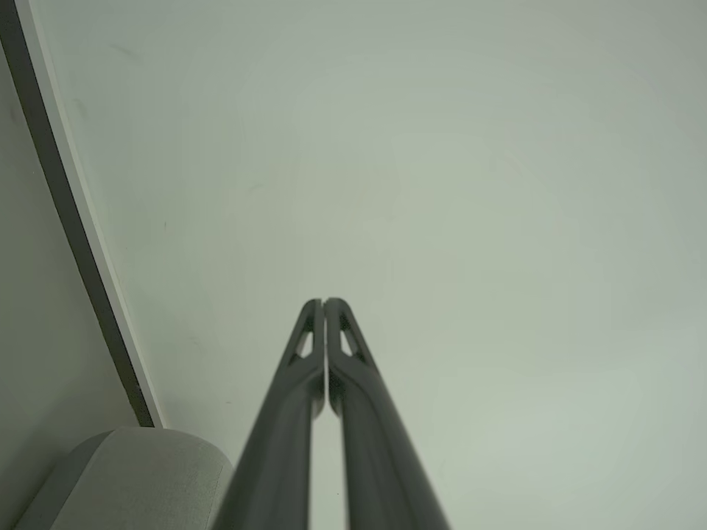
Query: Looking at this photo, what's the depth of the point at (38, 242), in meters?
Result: 0.565
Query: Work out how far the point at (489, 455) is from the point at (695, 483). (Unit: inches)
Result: 28.1
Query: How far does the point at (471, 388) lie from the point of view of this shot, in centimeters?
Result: 87.7
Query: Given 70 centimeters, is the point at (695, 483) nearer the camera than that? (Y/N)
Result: N
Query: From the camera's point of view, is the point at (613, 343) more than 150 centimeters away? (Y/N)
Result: N
